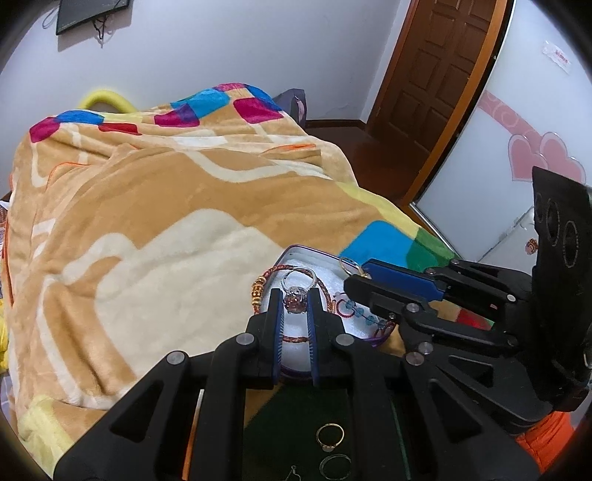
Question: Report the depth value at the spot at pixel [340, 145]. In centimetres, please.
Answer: 164.6 cm

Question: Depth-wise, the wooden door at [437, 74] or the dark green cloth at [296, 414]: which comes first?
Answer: the dark green cloth

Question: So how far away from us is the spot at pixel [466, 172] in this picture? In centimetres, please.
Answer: 82.9 cm

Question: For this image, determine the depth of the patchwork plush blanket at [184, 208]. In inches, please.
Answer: 7.9 in

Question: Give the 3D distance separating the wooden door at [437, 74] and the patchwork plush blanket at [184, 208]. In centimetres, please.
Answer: 188.3 cm

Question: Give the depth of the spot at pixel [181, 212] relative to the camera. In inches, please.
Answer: 7.8 in

